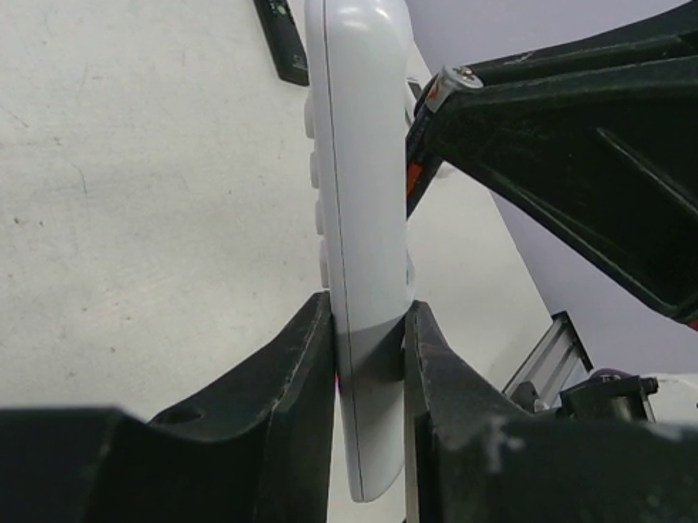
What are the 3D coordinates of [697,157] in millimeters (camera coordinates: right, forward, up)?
(81, 123, 24)

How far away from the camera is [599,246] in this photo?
137 mm

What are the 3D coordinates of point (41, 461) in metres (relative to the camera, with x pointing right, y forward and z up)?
(-0.018, 0.034, -0.012)

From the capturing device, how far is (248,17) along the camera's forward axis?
1.636 feet

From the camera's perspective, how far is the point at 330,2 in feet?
0.310

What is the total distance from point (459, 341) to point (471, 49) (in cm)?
43.3

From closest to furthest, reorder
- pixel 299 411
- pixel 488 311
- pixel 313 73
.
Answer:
pixel 299 411 < pixel 313 73 < pixel 488 311

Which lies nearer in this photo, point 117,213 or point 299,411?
point 299,411

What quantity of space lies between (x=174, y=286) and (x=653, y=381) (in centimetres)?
37.2

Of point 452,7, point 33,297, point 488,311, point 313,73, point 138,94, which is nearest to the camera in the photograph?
point 313,73

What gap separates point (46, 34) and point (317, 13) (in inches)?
12.42

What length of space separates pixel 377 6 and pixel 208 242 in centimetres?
29.4

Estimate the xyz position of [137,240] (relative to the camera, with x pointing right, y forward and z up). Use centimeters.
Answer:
(-12.3, 33.3, 1.2)

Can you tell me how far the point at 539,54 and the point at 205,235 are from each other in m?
0.282

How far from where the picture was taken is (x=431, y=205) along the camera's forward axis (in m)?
0.621

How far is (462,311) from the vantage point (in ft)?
1.914

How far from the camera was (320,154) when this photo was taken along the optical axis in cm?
10.8

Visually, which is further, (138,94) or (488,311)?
(488,311)

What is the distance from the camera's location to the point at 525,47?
28.34 inches

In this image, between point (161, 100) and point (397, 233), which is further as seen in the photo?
point (161, 100)

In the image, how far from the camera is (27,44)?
329 millimetres

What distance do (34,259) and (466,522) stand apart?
30.5cm

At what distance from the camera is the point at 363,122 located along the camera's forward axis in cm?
10.4
